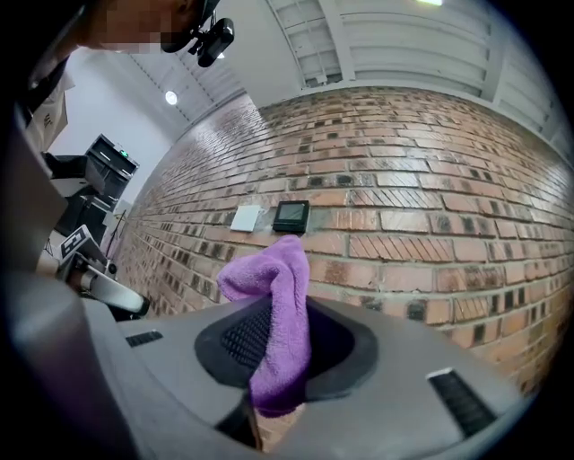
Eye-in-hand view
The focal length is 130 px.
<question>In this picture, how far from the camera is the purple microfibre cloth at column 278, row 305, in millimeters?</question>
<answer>92 mm</answer>
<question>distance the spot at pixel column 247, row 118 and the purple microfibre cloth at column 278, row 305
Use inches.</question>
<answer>53.3 in</answer>
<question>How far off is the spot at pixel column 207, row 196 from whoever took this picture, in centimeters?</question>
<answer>59.8 cm</answer>
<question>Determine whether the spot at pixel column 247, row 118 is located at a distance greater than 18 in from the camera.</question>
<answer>yep</answer>
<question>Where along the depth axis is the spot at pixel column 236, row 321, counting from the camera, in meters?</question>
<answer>0.061 m</answer>
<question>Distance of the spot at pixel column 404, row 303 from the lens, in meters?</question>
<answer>0.184 m</answer>
